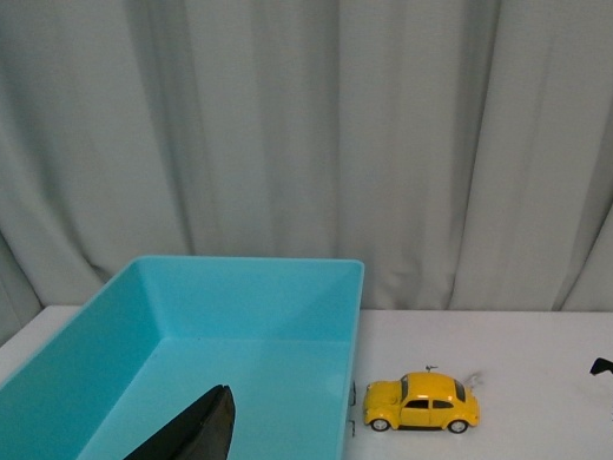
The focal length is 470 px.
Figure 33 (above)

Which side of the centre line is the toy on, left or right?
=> right
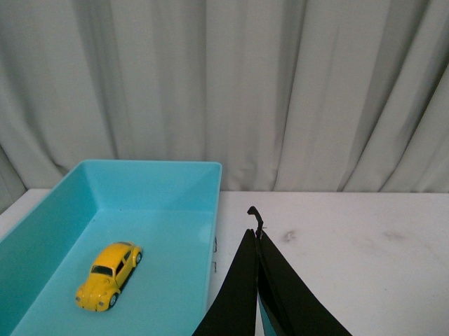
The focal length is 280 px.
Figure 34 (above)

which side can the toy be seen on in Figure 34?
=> left
